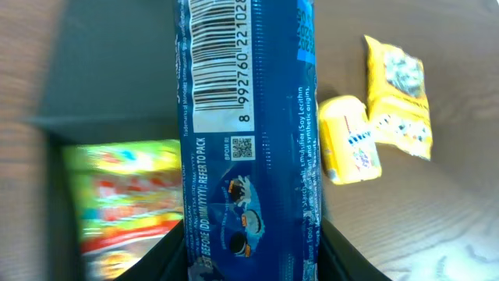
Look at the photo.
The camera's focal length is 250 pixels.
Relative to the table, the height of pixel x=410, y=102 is 2.4 centimeters.
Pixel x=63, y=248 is 2.3 centimeters above the table.
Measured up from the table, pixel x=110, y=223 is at 2.2 centimeters.
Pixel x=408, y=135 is 1.7 centimeters above the table.
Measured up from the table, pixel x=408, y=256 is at 0.0 centimeters.
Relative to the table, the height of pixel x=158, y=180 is 2.1 centimeters.
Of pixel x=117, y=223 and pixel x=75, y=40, pixel x=117, y=223 is higher.
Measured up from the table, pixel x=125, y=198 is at 2.3 centimeters.
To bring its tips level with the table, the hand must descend 16.0 centimeters.
